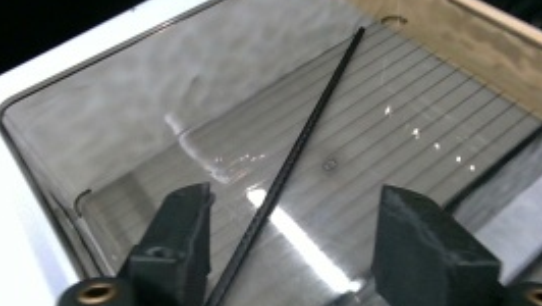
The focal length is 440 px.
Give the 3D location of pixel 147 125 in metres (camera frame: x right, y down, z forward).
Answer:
(-0.070, -0.015, 0.250)

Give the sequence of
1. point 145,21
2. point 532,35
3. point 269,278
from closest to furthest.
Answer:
1. point 269,278
2. point 532,35
3. point 145,21

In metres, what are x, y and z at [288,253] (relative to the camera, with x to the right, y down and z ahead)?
(0.008, 0.051, 0.219)

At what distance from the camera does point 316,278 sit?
0.691ft

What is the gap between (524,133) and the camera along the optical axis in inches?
10.05

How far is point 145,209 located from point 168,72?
76mm

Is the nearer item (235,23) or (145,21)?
(235,23)

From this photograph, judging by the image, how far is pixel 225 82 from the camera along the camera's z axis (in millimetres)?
268

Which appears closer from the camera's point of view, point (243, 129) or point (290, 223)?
point (290, 223)

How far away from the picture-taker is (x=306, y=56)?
0.299 meters

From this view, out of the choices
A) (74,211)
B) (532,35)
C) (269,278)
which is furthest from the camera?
(532,35)

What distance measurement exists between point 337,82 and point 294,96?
30 mm

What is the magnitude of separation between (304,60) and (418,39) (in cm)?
8.0

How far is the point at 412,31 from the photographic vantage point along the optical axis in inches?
12.40

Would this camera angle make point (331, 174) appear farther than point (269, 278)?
Yes

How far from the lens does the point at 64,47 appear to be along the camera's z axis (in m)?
0.341

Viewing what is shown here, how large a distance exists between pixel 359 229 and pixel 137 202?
0.123m

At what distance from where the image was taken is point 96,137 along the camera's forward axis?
232 mm

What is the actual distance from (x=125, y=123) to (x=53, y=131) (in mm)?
38

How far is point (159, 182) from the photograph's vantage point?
0.253m

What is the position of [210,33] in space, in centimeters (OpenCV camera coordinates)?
(-3.2, -6.4, 24.1)

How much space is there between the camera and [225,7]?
9.30 inches
